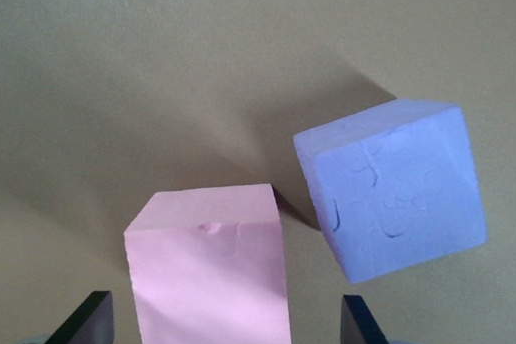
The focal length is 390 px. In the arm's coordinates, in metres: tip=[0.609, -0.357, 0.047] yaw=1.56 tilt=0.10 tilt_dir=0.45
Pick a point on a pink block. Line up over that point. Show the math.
Pink block: pixel (205, 252)
Spot straight below the gripper: (227, 313)
Gap right in the image ≈ -0.007 m
Gap up in the image ≈ 0.031 m
Image right, in the arm's axes = (cos(yaw), sin(yaw)) = (cos(1.56), sin(1.56)) = (0.011, 1.000)
Image up, in the arm's axes = (-sin(yaw), cos(yaw)) = (-1.000, 0.011)
Move = gap right × image right + gap up × image up = -0.007 × (0.011, 1.000) + 0.031 × (-1.000, 0.011) = (-0.031, -0.007) m
New position = tip + move = (0.609, -0.357) + (-0.031, -0.007) = (0.578, -0.364) m
Length of the move = √((-0.031)² + (-0.007)²) = 0.032 m
Lined up already (within 0.02 m)? 0.032 ≥ 0.02, so no
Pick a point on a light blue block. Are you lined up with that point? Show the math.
Light blue block: pixel (390, 172)
Spot straight below the gripper: (227, 313)
Gap right in the image ≈ 0.064 m
Gap up in the image ≈ 0.061 m
Image right, in the arm's axes = (cos(yaw), sin(yaw)) = (cos(1.56), sin(1.56)) = (0.011, 1.000)
Image up, in the arm's axes = (-sin(yaw), cos(yaw)) = (-1.000, 0.011)
Move = gap right × image right + gap up × image up = 0.064 × (0.011, 1.000) + 0.061 × (-1.000, 0.011) = (-0.060, 0.065) m
New position = tip + move = (0.609, -0.357) + (-0.060, 0.065) = (0.549, -0.292) m
Length of the move = √((-0.060)² + 0.065²) = 0.088 m
Lined up (within 0.02 m)? 0.088 ≥ 0.02, so no
